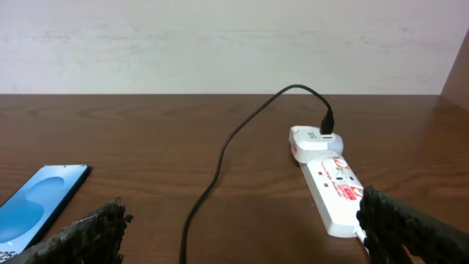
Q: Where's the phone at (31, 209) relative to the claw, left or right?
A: left
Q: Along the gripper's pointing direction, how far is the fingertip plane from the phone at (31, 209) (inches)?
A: 6 inches
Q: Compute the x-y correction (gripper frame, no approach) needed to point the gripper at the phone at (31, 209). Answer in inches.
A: 10 inches to the left and 5 inches down
